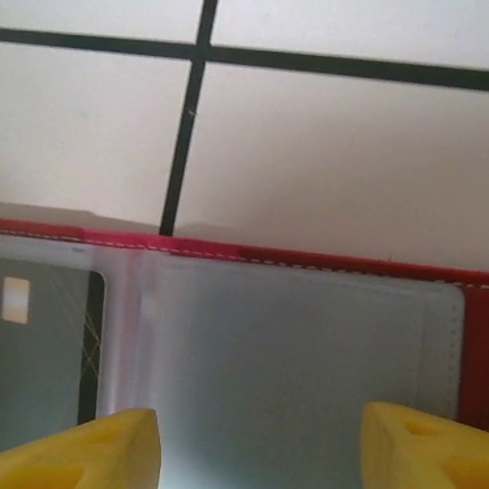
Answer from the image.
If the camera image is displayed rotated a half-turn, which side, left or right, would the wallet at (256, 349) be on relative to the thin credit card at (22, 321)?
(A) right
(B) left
(B)
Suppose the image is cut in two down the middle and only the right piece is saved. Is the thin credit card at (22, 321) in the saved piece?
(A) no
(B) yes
(A)
